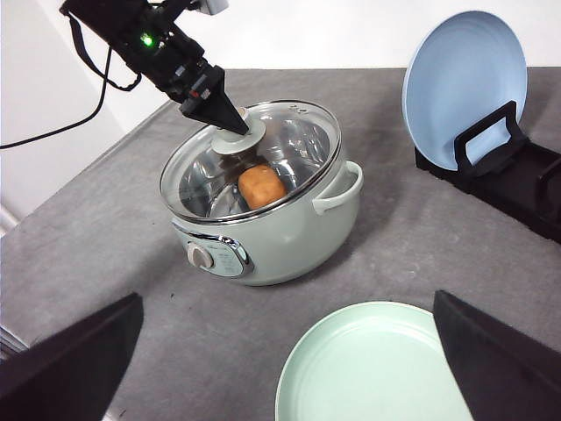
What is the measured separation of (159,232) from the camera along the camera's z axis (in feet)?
2.20

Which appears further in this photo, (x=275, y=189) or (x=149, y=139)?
(x=149, y=139)

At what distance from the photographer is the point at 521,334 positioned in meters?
0.08

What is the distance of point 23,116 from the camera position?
52.48 inches

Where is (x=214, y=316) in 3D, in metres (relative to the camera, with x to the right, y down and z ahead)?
(-0.095, 0.138, 0.512)

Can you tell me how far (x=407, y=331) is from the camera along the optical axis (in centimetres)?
41.4

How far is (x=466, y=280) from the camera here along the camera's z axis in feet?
1.47

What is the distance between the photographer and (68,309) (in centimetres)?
60.2

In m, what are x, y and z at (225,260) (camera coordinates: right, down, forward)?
(-0.072, 0.060, 0.458)

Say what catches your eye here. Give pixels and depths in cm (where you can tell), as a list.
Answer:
- glass lid (255,159)
- table (131,246): 66.5 cm
- potato (262,188): 51.7 cm

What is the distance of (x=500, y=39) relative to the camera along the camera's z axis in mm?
526

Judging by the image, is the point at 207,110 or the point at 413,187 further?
the point at 413,187

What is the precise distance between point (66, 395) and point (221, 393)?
394mm

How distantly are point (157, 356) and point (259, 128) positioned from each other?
12.17 inches

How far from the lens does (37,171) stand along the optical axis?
1410 millimetres

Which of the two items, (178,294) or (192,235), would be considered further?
(178,294)

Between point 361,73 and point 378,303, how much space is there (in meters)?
0.58

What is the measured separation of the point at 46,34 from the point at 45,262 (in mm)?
996
